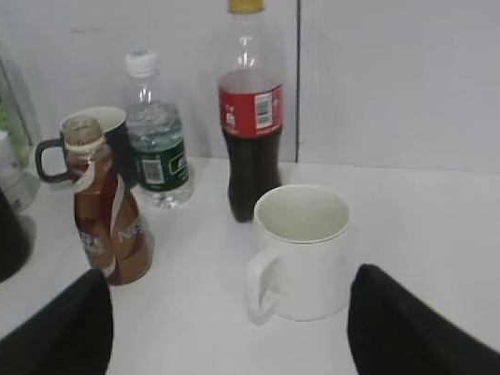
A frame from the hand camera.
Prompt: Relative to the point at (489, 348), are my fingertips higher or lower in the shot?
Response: higher

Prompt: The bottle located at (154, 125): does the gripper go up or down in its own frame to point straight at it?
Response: down

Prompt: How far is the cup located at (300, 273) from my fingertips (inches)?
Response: 9.3 inches

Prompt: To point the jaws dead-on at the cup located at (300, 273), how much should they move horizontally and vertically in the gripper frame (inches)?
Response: right: 2.2 inches, down: 4.7 inches

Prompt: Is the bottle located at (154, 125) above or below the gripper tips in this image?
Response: above

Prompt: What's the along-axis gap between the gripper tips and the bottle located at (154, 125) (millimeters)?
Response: 368 millimeters

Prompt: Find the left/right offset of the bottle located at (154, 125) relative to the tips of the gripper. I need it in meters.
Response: left: 0.073 meters

